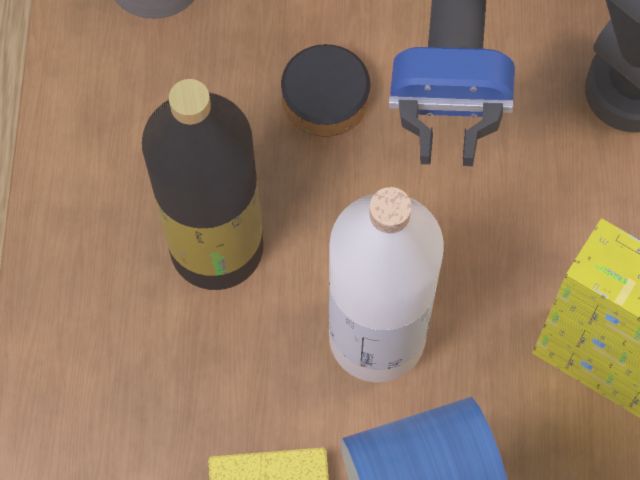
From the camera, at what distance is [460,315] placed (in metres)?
1.42

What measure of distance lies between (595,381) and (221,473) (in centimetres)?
33.9

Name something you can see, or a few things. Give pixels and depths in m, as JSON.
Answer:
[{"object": "bottle", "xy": [205, 186], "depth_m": 1.208}]

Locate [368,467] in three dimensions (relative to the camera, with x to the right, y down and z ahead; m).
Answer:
(0.034, 0.160, 1.088)

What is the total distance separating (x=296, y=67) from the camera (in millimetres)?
1472

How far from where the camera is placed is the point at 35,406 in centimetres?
138.9

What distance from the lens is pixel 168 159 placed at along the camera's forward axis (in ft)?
3.93

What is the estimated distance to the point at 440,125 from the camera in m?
1.49

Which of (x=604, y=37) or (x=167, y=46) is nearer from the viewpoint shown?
(x=604, y=37)

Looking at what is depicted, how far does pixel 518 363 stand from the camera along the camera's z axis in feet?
4.60

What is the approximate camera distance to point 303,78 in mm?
1467

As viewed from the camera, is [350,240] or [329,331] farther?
[329,331]

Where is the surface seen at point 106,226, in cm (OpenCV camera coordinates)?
(-20.0, -1.3, 145.1)

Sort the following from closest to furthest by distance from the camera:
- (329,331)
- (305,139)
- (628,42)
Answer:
(628,42) → (329,331) → (305,139)

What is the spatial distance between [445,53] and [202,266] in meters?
0.33

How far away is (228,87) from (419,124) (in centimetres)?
39.1

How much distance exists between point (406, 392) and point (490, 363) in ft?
0.27

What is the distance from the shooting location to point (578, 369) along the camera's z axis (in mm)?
1370
